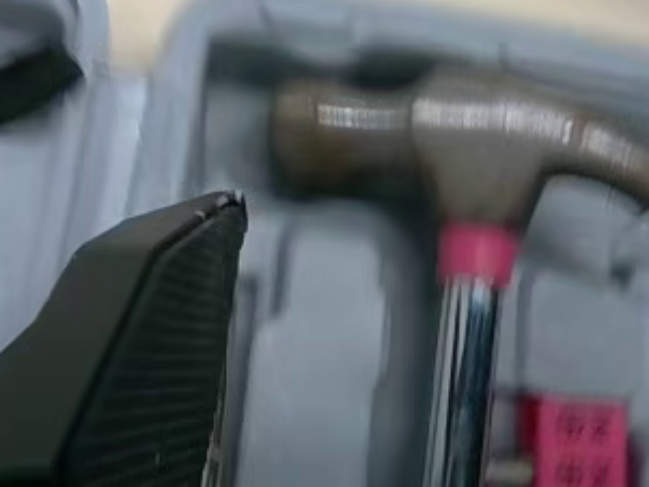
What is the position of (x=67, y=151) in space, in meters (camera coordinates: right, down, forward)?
(-0.042, -0.015, 0.142)

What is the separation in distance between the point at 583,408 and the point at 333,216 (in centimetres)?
5.3

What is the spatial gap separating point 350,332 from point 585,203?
0.158 feet

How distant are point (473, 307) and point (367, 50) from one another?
48 millimetres

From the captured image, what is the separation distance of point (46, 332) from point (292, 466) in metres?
0.07

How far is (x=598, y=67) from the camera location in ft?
0.49

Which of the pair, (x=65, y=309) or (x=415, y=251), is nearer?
(x=65, y=309)

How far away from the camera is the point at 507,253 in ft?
0.47

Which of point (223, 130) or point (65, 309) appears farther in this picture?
point (223, 130)

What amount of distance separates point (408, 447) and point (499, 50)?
0.07 m

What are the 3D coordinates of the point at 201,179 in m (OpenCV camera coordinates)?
(-0.021, -0.011, 0.143)

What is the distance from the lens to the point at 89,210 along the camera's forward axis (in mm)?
139

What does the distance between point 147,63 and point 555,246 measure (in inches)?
3.15

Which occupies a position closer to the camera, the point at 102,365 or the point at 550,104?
the point at 102,365

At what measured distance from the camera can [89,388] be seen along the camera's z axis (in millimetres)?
64

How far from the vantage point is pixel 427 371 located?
0.471 feet

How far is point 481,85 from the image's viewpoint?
14.7cm

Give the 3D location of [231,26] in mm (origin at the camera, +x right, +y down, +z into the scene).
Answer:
(-16, -37, 145)

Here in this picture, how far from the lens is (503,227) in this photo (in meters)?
0.14

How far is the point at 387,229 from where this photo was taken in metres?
0.14

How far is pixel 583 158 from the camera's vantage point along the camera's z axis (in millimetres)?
145
